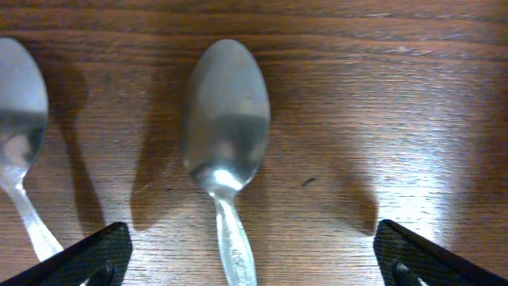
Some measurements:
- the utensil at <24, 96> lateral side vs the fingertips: left
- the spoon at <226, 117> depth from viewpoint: 7 cm
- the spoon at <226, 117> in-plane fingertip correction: left 1 cm / up 5 cm
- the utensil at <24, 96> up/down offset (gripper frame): up 5 cm
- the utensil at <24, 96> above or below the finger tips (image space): above
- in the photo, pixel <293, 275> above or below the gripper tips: below
